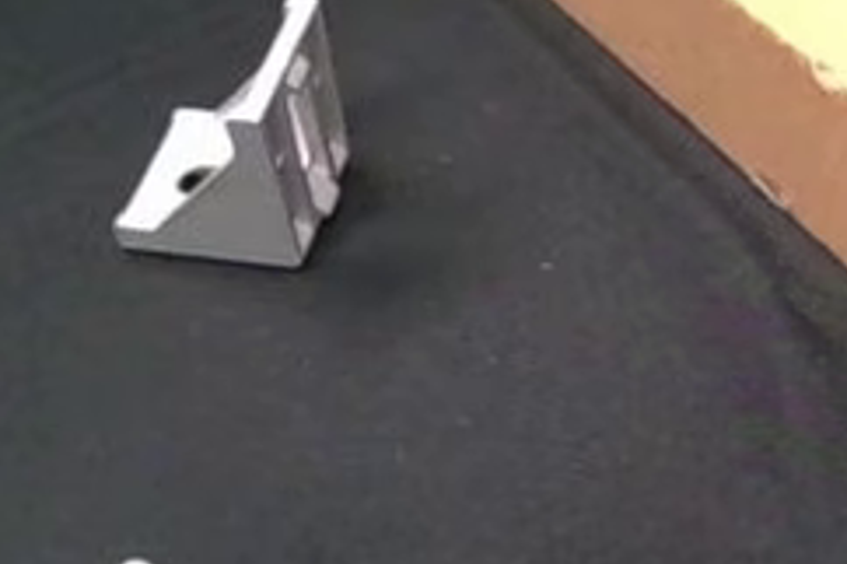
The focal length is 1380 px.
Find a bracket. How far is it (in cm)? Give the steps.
Pixel: (243, 176)
Opposite edges: (202, 257), (324, 28)
Apparent size = sqrt((324 - 202)**2 + (257 - 28)**2) = 259 px
Physical size ~ 5.1 cm
Depth = focal length * physical size / apparent size = 1380 * 5.1 / 259 = 27.2 cm
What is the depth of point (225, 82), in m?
0.31
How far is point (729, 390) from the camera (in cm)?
25.3
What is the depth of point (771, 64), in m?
0.25
